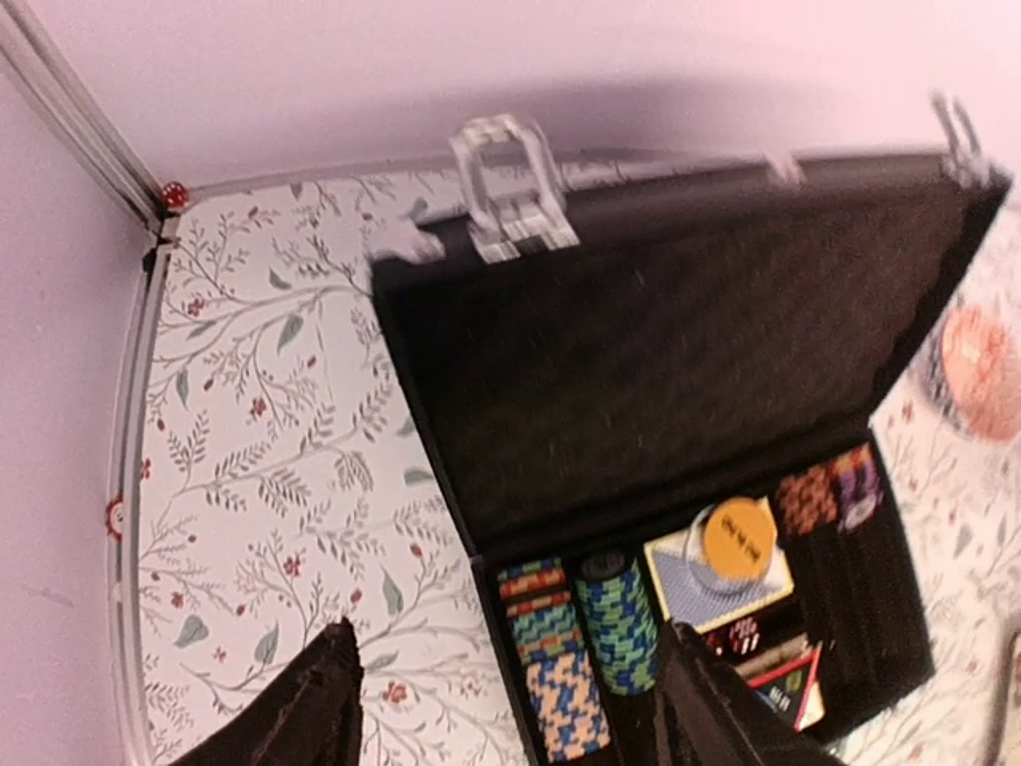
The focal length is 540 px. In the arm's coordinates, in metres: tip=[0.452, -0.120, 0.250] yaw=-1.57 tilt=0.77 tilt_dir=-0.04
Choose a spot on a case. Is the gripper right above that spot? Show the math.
Case: at (618, 382)
Going straight down, the gripper lands at: (496, 584)
Error right in the picture ≈ 0.046 m
Error up in the picture ≈ 0.083 m
Picture right, in the arm's axes = (cos(yaw), sin(yaw)) = (cos(-1.57), sin(-1.57)) = (0.001, -1.000)
Picture up, in the arm's axes = (-sin(yaw), cos(yaw)) = (1.000, 0.001)
Move = error right · picture right + error up · picture up = 0.046 · (0.001, -1.000) + 0.083 · (1.000, 0.001) = (0.083, -0.046) m
Goal = tip + move = (0.452, -0.120) + (0.083, -0.046) = (0.535, -0.166) m
Distance to move = √(0.083² + (-0.046)²) = 0.095 m
Lined up (within 0.02 m)? 0.095 ≥ 0.02, so no
